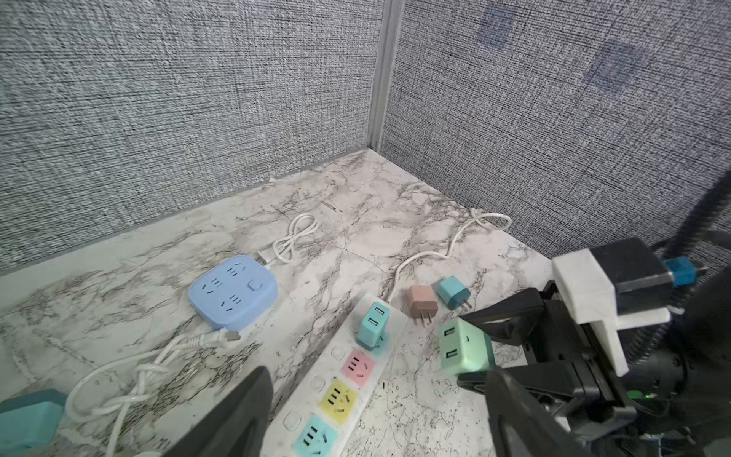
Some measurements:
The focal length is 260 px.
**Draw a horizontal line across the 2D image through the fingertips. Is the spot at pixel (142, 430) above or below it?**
Below.

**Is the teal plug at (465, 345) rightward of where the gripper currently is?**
Yes.

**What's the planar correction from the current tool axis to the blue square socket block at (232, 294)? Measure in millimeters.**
Left by 197 mm, down by 144 mm.

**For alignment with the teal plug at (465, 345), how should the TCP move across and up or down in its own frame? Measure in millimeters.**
Right by 73 mm, down by 78 mm.

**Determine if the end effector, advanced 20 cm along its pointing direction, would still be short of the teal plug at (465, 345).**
No.

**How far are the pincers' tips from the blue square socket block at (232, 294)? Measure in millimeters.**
327 mm.

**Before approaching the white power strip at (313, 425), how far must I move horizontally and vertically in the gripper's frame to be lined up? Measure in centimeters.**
Left by 6.4 cm, down by 20.3 cm.

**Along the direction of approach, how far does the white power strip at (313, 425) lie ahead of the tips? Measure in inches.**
3.6 in.

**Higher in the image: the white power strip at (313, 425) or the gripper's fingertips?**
The gripper's fingertips.

